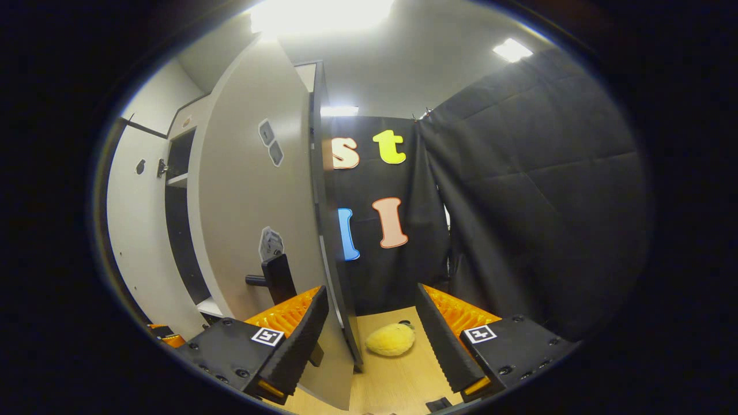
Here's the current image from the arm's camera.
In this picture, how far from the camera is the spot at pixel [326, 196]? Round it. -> 12 inches.
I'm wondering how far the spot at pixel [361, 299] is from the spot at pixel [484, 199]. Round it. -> 32 inches.
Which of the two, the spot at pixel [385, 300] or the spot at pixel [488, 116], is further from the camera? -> The spot at pixel [385, 300].
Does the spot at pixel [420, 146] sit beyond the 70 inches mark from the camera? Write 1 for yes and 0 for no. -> 0
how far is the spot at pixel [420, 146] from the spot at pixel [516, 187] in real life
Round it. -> 28 inches.
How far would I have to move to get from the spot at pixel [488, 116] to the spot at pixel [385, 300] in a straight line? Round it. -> 46 inches.
